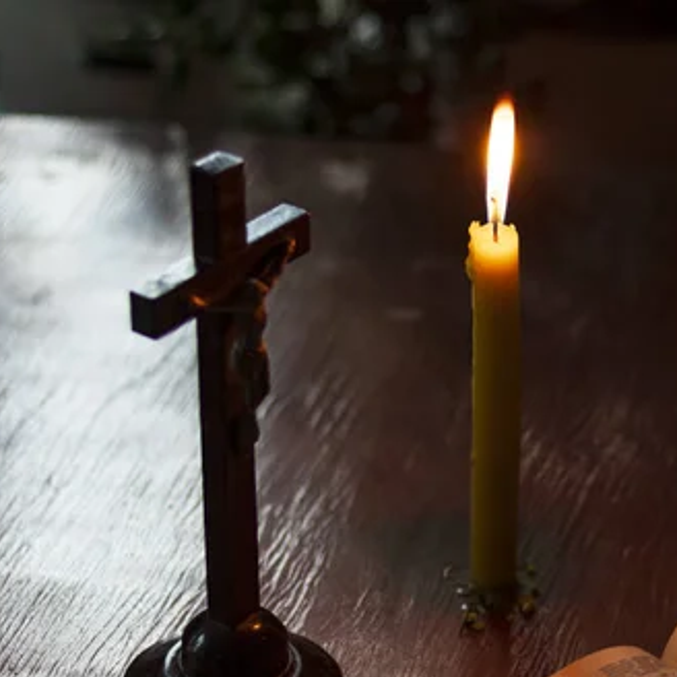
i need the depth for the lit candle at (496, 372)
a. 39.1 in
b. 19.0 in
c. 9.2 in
a.
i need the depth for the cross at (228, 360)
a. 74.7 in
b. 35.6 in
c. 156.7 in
b.
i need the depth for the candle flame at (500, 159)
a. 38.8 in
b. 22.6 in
a.
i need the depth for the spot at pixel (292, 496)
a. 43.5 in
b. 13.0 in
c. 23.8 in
a.
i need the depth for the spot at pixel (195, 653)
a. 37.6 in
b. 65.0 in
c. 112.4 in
a.
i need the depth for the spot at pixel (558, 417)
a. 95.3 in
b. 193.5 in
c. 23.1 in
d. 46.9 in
d.
